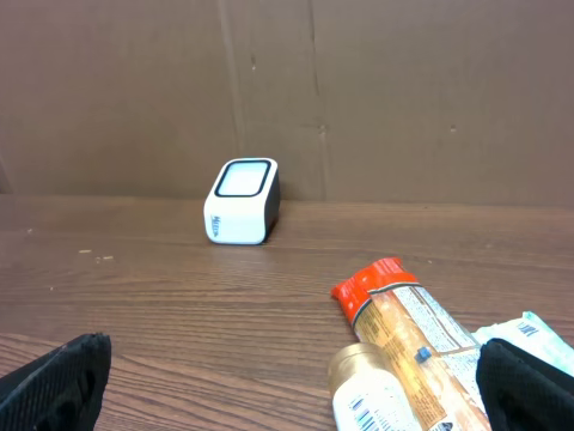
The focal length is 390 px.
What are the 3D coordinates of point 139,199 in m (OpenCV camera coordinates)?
(-0.290, -0.032, 0.767)

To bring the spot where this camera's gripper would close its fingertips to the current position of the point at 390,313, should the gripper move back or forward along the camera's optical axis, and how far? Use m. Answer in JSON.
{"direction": "forward", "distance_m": 0.224}

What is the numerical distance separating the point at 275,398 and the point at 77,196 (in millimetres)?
696

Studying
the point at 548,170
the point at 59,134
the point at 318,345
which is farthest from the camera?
the point at 59,134

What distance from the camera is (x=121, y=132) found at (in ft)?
2.482

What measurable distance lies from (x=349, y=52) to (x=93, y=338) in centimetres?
55.1

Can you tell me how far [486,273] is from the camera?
1.396ft

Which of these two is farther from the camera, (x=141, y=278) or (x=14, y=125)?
(x=14, y=125)

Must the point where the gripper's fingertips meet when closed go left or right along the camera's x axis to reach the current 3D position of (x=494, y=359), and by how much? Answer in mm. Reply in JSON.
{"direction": "right", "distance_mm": 45}

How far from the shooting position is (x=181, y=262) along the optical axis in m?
0.522

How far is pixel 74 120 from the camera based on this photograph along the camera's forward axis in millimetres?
786

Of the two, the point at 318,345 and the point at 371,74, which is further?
the point at 371,74

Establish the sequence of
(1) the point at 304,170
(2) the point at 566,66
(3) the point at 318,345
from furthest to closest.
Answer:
(1) the point at 304,170
(2) the point at 566,66
(3) the point at 318,345

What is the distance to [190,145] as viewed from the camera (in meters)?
0.715

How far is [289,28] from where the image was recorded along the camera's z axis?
0.567m

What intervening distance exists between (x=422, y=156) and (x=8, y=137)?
885mm

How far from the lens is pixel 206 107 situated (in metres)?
0.671

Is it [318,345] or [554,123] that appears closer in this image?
[318,345]

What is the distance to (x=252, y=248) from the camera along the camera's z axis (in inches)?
21.24

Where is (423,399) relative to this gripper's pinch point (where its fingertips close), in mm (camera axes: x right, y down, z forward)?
(89, 88, 160)

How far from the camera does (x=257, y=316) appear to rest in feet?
1.328

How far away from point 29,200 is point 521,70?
0.930 m

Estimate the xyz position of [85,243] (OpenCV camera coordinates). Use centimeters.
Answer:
(-31.4, 4.4, 60.8)

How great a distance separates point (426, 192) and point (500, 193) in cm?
10.6

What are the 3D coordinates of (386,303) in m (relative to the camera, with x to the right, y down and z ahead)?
(0.085, 0.075, 0.329)

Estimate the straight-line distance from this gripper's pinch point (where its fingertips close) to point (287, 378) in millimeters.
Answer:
251

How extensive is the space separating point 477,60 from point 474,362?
0.409m
